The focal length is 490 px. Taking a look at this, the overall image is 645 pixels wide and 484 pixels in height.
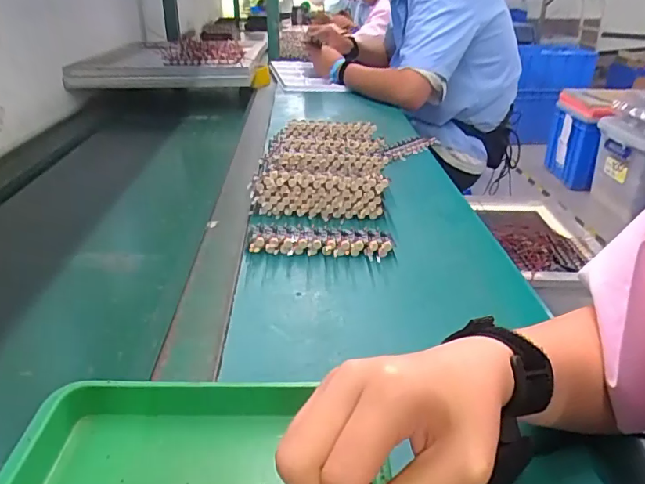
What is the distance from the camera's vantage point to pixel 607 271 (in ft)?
1.052

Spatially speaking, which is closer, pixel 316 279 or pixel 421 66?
pixel 316 279

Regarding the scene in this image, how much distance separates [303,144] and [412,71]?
50.9cm

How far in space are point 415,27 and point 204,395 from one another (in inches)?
41.01

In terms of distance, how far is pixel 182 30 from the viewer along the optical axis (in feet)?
7.762

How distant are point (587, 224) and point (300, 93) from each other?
1.604 meters

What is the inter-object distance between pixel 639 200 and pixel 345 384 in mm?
2301

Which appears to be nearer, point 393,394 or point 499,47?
point 393,394

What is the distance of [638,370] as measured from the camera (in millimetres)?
282

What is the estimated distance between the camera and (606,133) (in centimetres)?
217.9

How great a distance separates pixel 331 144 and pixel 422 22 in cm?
52.3

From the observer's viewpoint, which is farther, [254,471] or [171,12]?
[171,12]

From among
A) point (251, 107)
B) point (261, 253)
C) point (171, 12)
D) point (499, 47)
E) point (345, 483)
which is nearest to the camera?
point (345, 483)

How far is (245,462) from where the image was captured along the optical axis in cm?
30.2

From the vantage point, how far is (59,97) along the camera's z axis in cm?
112.1

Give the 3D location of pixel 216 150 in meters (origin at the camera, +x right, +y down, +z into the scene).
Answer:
(-0.219, -0.188, 1.002)

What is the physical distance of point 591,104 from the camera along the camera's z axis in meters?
2.473

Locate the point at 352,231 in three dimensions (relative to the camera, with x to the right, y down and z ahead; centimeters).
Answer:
(3.6, -1.2, 57.7)

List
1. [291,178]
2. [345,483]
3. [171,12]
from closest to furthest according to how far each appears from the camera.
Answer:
1. [345,483]
2. [291,178]
3. [171,12]

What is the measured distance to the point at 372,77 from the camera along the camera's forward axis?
46.93 inches

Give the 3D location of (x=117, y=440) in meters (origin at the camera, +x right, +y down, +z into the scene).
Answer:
(-0.132, 0.127, 0.311)

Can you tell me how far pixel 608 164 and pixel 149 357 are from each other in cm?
247.2

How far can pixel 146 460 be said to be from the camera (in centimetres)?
29.9
